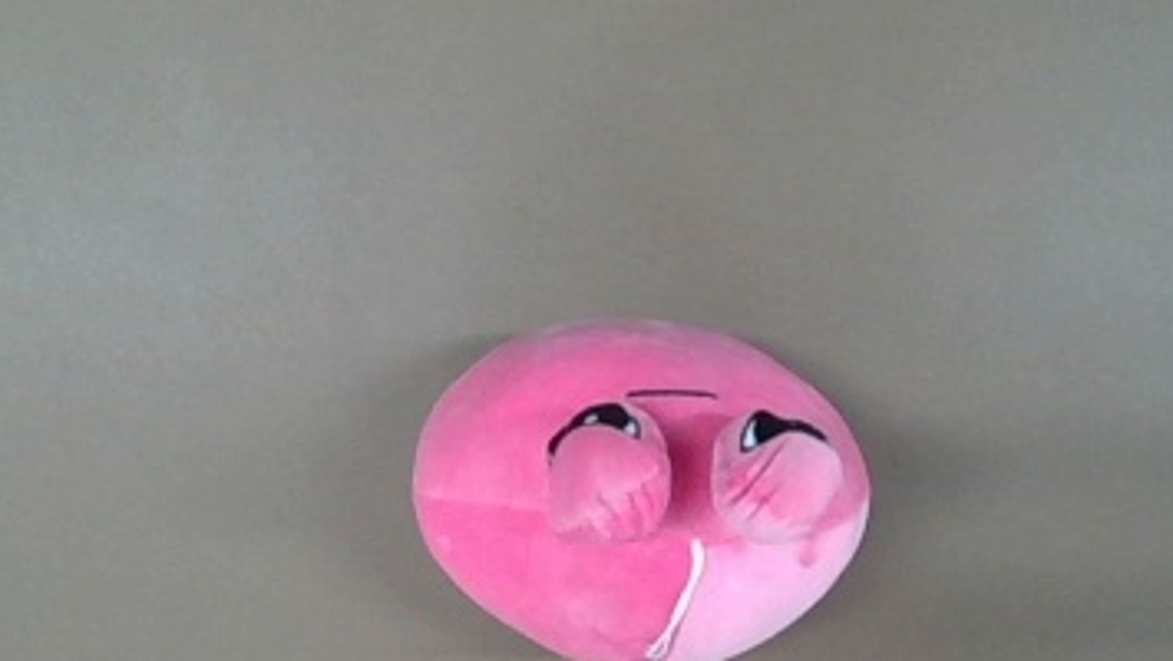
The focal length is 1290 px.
To fit around the pink toy at x=616, y=530, the fingers should spread 17.2 centimetres.
